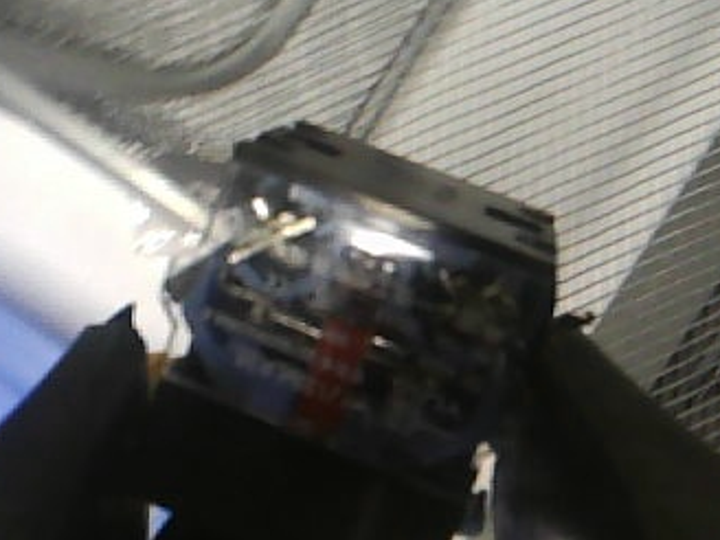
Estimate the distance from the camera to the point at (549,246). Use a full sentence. In this image, the depth of the point at (549,246) is roughly 11.7 centimeters.
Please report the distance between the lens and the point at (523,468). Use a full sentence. In this image, the depth of the point at (523,468) is roughly 11.3 centimeters.
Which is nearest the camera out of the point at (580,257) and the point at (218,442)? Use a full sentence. In the comparison between the point at (580,257) and the point at (218,442), the closer to the camera is the point at (218,442).
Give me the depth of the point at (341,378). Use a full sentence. The camera is separated from the point at (341,378) by 11.1 centimeters.
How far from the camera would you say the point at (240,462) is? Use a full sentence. The distance between the camera and the point at (240,462) comes out to 11.2 centimeters.
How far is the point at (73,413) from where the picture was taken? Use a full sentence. The point at (73,413) appears at a camera distance of 9.9 centimeters.
